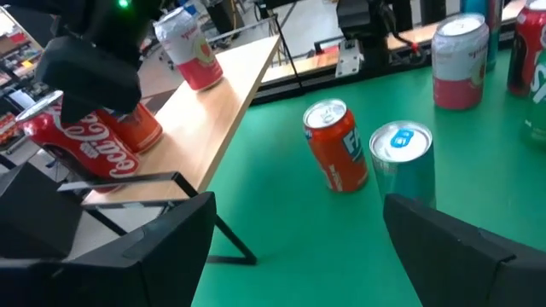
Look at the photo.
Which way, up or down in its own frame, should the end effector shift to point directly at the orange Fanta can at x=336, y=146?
down
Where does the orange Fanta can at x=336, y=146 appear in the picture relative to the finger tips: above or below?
above
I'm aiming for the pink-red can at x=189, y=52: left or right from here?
left
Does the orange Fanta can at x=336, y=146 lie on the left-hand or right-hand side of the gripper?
right
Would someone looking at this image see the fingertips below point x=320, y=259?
no
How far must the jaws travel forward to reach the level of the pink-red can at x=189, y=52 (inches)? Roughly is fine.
14 inches
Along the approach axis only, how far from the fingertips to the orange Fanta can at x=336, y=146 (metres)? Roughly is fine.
0.22 metres
